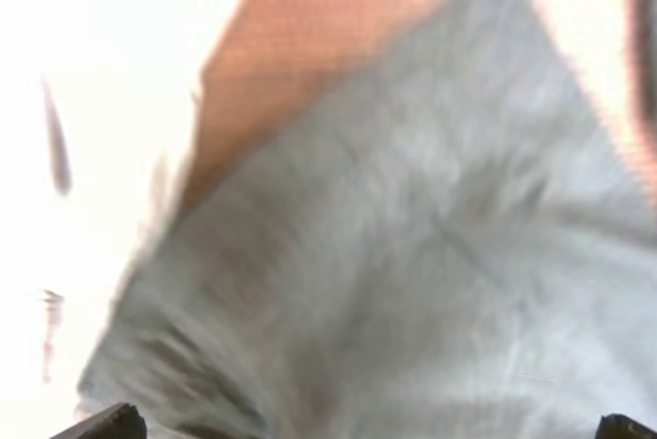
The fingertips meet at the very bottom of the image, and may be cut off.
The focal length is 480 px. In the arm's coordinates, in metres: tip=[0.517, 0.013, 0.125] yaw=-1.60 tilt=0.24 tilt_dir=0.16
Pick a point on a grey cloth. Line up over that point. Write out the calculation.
Grey cloth: at (423, 296)
Going straight down, the gripper lands at: (383, 277)
Gap right in the picture ≈ 0.019 m
Gap up in the picture ≈ -0.009 m
Picture right, in the arm's axes = (cos(yaw), sin(yaw)) = (cos(-1.60), sin(-1.60)) = (-0.029, -1.000)
Picture up, in the arm's axes = (-sin(yaw), cos(yaw)) = (1.000, -0.029)
Move = gap right · picture right + gap up · picture up = 0.019 · (-0.029, -1.000) + (-0.009) · (1.000, -0.029) = (-0.010, -0.019) m
New position = tip + move = (0.517, 0.013) + (-0.010, -0.019) = (0.507, -0.006) m
Distance to move = √((-0.010)² + (-0.019)²) = 0.021 m
Lined up before the move (within 0.02 m)? 0.021 ≥ 0.02, so no
